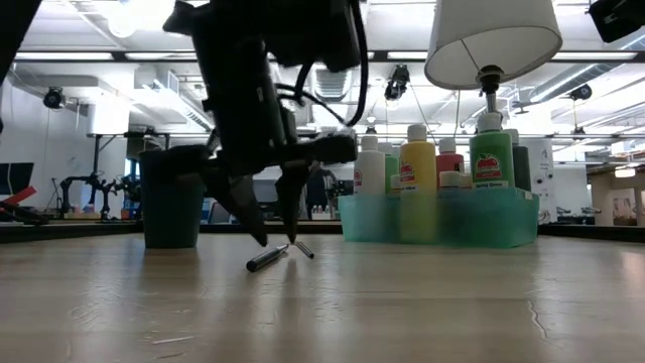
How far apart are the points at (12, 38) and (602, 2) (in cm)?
74.6
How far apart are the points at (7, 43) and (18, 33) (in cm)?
1.6
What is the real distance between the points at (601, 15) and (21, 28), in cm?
74.3
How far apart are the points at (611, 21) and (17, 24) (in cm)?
75.2
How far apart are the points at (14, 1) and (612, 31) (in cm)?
75.3
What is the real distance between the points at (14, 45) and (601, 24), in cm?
75.1
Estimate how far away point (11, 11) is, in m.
0.358
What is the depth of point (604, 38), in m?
0.468
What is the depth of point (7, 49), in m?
0.370
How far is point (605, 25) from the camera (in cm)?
46.3
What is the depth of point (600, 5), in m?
0.466
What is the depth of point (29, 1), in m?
0.366
